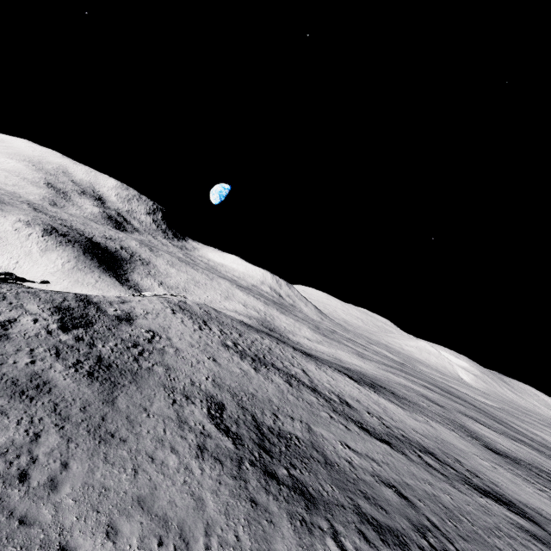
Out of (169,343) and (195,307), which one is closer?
(169,343)

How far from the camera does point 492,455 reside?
1345 inches

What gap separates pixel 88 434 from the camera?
10.2 metres

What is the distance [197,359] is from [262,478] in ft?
42.3

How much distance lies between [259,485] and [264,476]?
736 mm

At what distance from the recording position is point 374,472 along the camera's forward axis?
16.5 metres

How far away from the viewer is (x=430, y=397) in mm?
65062

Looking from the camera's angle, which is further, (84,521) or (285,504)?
(285,504)

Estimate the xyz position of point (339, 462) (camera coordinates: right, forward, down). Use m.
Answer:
(3.72, 15.98, 10.86)

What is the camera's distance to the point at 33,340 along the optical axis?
15.1m

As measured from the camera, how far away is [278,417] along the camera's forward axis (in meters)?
18.8

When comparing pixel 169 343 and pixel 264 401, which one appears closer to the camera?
pixel 264 401

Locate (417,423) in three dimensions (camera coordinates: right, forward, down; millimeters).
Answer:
(17542, 34125, 18289)

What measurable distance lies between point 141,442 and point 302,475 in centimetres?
745

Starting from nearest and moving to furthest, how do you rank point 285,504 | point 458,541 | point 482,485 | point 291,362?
point 285,504 < point 458,541 < point 482,485 < point 291,362

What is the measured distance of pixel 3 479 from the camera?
731 centimetres

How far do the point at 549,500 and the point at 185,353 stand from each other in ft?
120

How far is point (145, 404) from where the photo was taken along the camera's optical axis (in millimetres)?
13883

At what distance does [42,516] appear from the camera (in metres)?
6.84

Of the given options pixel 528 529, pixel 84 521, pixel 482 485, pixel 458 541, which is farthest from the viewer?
pixel 482 485

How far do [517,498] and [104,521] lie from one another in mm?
31388

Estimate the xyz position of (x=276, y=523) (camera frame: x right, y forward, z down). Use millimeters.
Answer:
(45, 9531, 8593)

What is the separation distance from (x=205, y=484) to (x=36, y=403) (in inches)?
286
